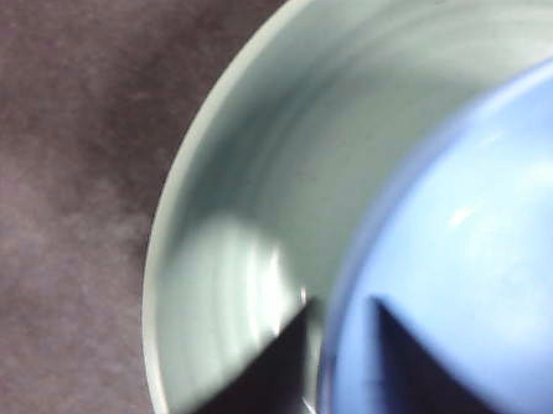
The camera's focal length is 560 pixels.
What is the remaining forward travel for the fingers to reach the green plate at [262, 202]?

4.5 cm.

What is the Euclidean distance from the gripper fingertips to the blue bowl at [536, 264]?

8.2 cm.

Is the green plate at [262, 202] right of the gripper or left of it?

Left.

